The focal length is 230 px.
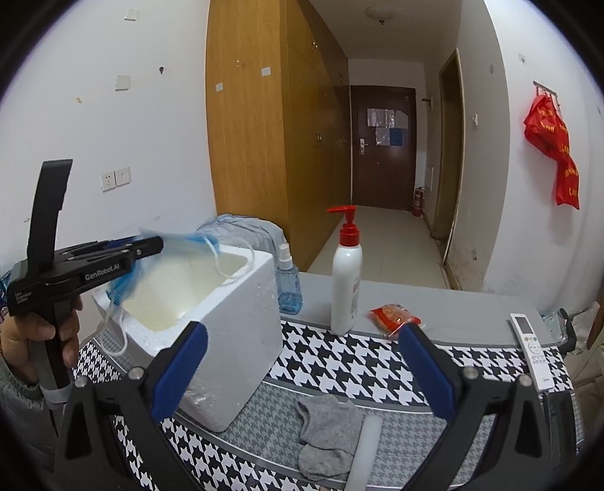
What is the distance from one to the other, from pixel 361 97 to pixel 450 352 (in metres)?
3.782

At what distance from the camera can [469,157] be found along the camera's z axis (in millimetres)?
1290

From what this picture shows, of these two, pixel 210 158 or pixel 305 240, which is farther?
pixel 305 240

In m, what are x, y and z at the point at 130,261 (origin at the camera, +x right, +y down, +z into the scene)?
(-0.129, 0.003, 0.138)

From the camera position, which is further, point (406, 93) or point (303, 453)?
point (406, 93)

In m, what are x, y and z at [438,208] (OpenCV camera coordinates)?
(1.589, -0.568, 2.320)

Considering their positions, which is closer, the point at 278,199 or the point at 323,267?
the point at 278,199

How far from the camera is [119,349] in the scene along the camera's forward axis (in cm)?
30.5

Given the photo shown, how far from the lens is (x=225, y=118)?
1.272m

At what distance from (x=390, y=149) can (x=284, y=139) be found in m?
2.613

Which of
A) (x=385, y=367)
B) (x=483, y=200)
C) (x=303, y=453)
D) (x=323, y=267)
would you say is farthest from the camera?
(x=323, y=267)

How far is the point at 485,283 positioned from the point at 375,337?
1.199m

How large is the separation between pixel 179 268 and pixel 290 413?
0.257 m

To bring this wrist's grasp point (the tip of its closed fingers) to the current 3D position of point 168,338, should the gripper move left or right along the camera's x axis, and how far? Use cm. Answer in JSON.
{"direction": "left", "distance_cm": 10.3}

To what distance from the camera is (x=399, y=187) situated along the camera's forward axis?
3360mm

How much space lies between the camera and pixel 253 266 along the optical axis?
9.45 inches

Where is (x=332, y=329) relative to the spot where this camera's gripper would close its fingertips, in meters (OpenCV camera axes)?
(0.047, 0.080, 0.226)

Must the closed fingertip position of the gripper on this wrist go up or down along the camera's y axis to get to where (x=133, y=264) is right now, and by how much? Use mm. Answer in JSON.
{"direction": "up", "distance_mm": 31}

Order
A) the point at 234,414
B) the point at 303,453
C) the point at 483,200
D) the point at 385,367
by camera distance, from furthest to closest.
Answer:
the point at 483,200
the point at 385,367
the point at 234,414
the point at 303,453

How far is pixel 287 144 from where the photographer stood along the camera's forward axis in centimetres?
128.4

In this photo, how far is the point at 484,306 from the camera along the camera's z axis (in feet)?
1.204

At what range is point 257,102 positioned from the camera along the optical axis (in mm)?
1163

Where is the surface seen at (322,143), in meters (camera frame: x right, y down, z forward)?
(0.185, -1.039, 1.940)

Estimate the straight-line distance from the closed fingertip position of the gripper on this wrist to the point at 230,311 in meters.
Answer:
0.101

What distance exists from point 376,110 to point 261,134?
8.733 ft

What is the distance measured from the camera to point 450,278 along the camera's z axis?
65.26 inches

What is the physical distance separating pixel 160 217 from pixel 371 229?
2339mm
